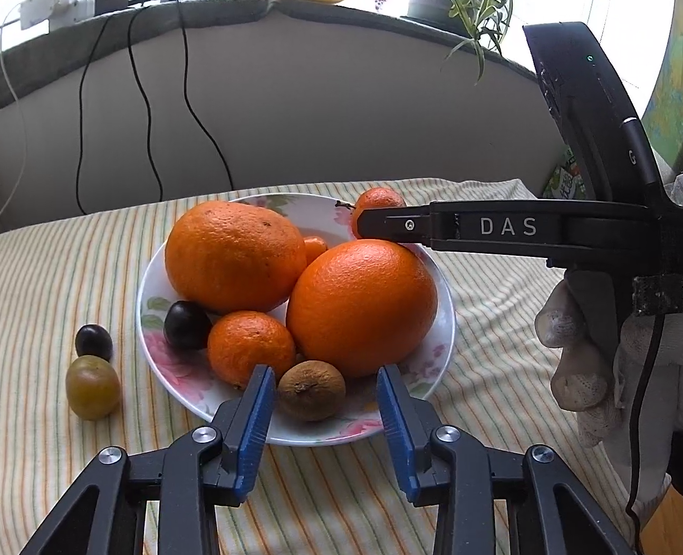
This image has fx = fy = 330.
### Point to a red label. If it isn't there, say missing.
missing

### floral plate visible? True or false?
true

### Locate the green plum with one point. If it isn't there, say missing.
(93,386)

